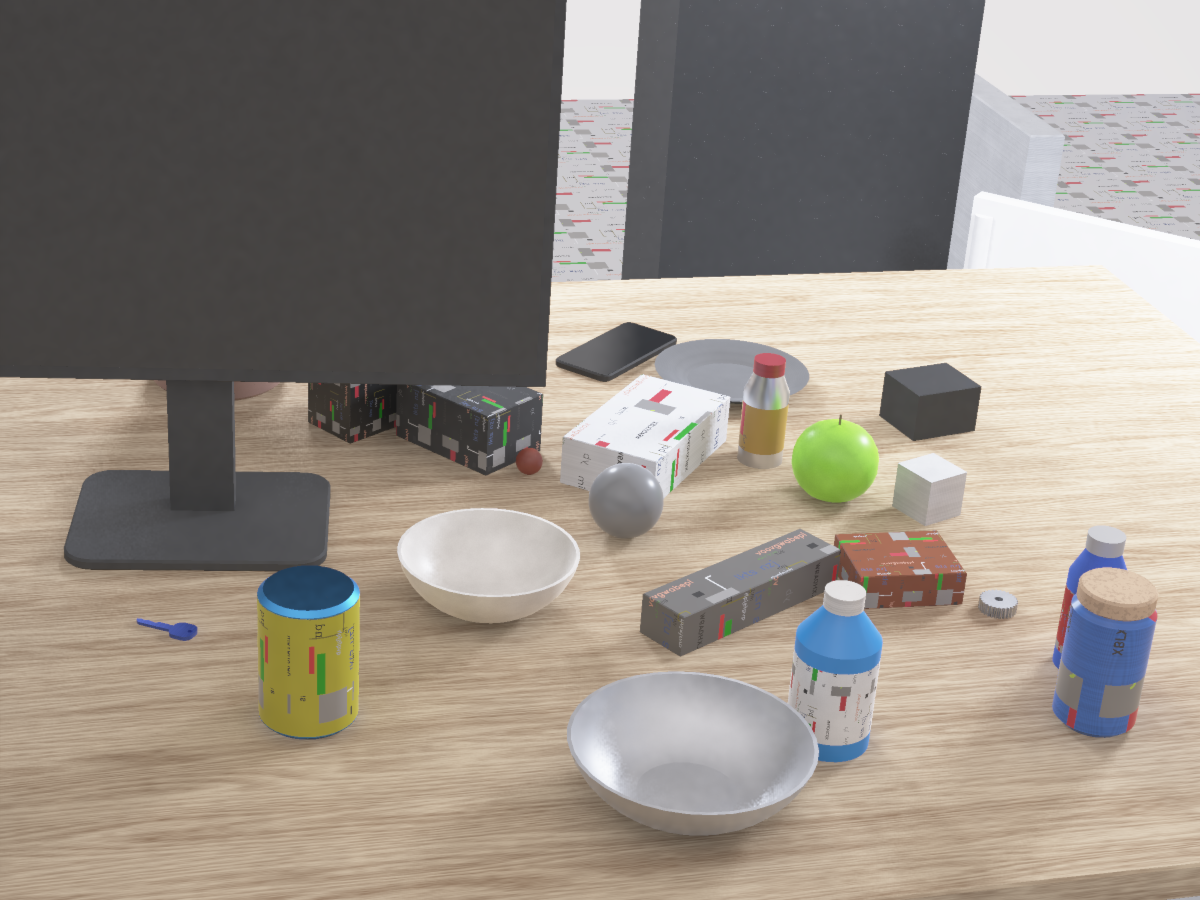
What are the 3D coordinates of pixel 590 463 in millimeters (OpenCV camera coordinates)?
(-9, 12, 1882)

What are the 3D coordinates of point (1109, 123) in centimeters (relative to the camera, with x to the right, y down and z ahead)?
(161.6, -103.6, 649.3)

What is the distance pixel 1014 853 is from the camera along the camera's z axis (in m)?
1.44

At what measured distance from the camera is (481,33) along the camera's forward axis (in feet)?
5.31

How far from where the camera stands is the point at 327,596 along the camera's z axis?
1479 mm

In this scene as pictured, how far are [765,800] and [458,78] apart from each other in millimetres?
619

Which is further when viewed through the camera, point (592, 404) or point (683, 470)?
point (592, 404)

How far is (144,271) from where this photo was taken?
5.516ft

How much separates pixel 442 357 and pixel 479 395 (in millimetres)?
188

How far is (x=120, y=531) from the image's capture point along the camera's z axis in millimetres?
1752

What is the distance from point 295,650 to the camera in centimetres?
146.9

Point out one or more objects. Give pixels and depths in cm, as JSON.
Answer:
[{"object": "plate", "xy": [723, 366], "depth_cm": 216.5}, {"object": "key", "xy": [174, 630], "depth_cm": 162.5}]

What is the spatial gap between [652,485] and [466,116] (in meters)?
0.36

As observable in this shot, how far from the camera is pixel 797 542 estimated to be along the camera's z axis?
1.75 m

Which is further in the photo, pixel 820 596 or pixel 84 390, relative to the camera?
pixel 84 390

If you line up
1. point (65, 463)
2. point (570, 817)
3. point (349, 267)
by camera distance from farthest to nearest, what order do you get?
point (65, 463) > point (349, 267) > point (570, 817)

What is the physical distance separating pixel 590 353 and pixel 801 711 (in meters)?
0.73

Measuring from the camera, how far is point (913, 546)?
1.77m
